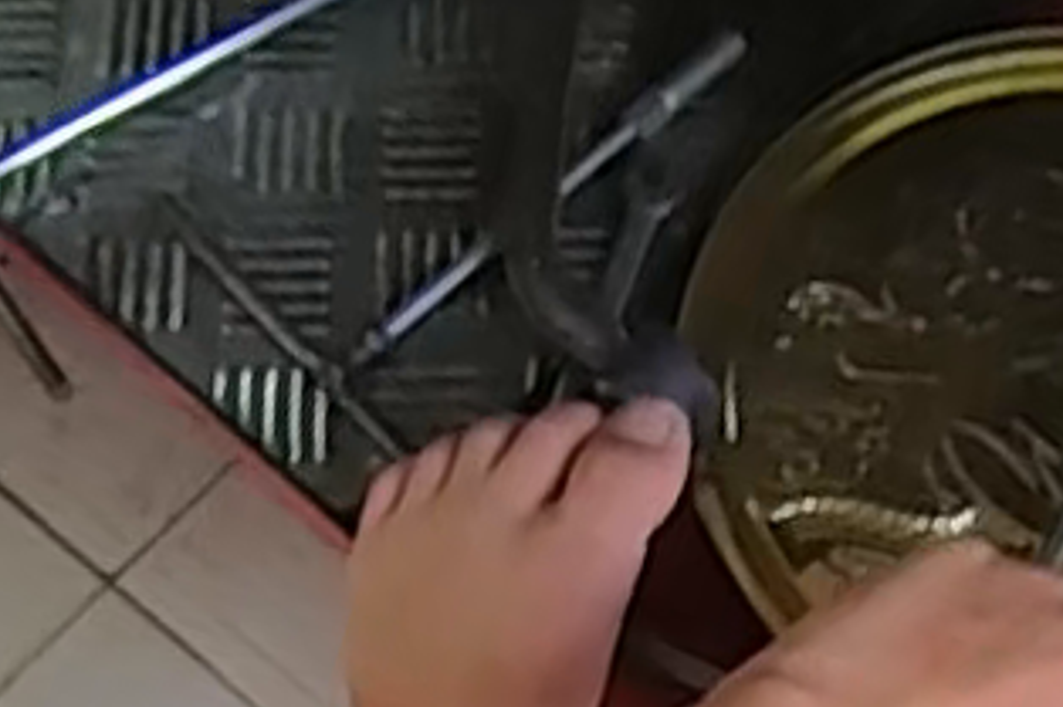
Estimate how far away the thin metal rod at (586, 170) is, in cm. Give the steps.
Opposite edges: (359, 362), (742, 34)
Real size ≈ 16.4 cm
Size in pixels = √((742 - 359)² + (362 - 34)²) = 504 px
Focal length ≈ 1960 px
Depth = focal length · real size / size in pixels = 1960 · 16.4 / 504 = 63.8 cm
